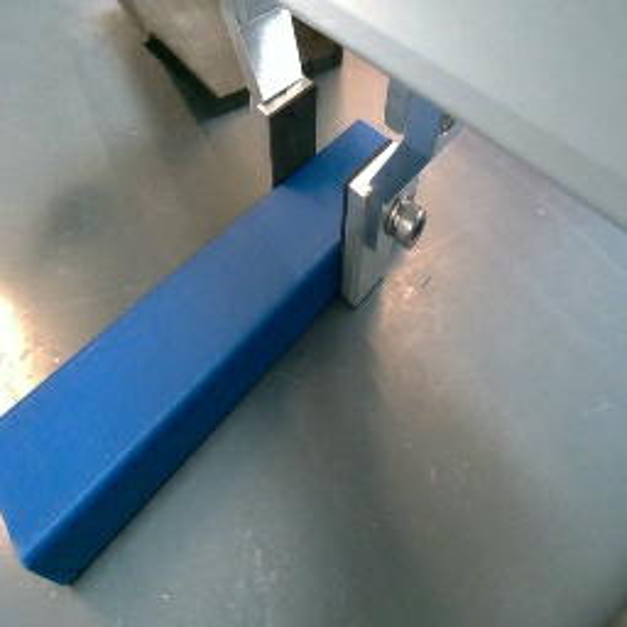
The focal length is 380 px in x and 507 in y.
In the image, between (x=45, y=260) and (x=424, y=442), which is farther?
(x=45, y=260)

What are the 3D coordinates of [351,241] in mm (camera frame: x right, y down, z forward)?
(15, -18, 131)

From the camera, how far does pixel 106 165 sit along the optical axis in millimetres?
177

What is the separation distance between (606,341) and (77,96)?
258mm

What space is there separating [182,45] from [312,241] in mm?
142

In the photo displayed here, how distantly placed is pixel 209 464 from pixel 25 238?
11.2 centimetres

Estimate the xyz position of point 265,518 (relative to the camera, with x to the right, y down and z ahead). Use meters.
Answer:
(-0.011, 0.043, 0.106)

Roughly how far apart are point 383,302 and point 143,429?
8.6 cm

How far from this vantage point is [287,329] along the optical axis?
13.2 centimetres

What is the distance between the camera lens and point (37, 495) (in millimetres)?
97

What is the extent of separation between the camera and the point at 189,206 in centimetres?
16.4

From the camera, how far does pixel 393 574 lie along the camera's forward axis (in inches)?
3.92

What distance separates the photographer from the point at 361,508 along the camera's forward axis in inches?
4.23

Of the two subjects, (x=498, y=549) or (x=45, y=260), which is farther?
(x=45, y=260)

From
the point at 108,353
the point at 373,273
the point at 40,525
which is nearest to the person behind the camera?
the point at 40,525

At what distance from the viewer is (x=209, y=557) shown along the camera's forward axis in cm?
10.1

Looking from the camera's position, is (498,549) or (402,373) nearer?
(498,549)

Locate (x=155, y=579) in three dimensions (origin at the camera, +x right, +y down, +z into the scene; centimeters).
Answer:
(-3.9, 5.2, 9.9)

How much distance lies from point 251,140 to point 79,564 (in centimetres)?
14.6

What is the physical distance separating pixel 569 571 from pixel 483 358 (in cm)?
5.1

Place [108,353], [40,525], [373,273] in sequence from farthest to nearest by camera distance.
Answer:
[373,273] > [108,353] > [40,525]

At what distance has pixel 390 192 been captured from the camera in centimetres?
12.1

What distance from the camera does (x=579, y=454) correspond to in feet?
0.376
